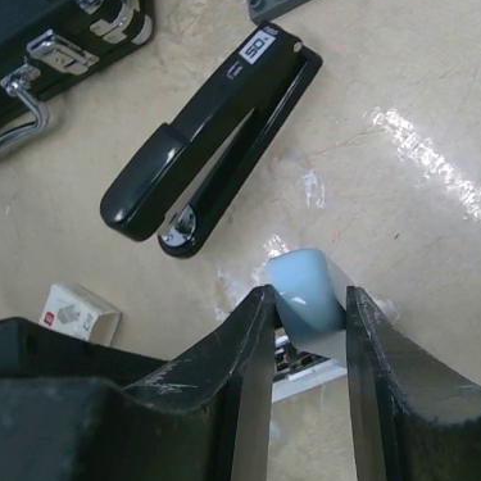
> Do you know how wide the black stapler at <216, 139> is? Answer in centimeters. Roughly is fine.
5 centimeters
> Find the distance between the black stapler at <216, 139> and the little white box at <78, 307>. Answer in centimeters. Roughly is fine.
15 centimeters
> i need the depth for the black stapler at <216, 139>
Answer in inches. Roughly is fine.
11 inches
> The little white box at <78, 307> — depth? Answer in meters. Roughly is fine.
0.33 meters
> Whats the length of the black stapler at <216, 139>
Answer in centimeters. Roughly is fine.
14 centimeters
